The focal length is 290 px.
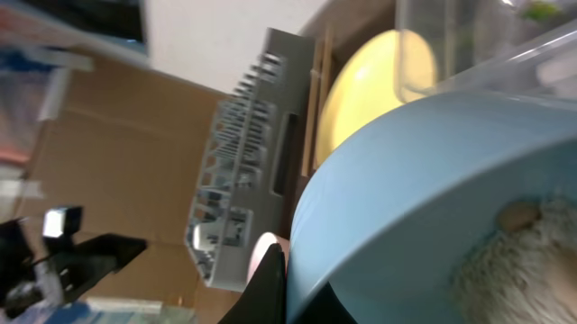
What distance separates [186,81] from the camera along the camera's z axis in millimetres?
1108

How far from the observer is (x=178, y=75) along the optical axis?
1.103m

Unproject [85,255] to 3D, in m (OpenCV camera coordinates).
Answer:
(-0.275, 0.130, 0.397)

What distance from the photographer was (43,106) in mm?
936

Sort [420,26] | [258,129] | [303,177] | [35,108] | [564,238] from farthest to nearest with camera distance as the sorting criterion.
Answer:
1. [35,108]
2. [258,129]
3. [303,177]
4. [420,26]
5. [564,238]

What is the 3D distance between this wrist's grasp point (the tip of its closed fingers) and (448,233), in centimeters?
6.8

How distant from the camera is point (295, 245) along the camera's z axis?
77 millimetres

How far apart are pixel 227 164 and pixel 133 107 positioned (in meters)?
0.420

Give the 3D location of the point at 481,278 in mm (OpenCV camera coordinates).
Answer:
(78, 47, 116)

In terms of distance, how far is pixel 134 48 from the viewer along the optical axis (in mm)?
996

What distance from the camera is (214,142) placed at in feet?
3.109

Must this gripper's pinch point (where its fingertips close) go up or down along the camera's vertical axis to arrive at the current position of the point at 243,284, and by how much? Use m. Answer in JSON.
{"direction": "down", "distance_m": 0.166}

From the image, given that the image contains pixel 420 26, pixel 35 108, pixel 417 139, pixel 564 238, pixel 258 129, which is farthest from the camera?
pixel 35 108

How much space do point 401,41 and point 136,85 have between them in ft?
3.306

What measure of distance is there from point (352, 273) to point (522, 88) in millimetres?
174

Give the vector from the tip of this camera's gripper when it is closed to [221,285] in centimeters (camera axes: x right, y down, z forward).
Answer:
(-10.1, 16.3, 36.5)

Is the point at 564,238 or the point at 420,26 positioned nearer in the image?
the point at 564,238

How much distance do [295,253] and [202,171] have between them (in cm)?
90.0

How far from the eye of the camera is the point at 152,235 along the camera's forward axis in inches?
40.30

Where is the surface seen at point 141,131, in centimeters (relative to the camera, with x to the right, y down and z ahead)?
(-51.1, -10.3, 103.7)

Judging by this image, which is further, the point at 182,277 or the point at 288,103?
the point at 182,277

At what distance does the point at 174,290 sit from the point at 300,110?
864 millimetres

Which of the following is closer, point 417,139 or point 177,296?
point 417,139

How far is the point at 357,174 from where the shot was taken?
0.072 meters

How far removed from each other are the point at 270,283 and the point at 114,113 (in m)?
1.128

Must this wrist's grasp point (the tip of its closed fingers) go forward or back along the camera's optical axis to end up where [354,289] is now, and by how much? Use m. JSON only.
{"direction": "forward", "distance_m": 0.022}

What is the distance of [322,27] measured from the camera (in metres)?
0.551
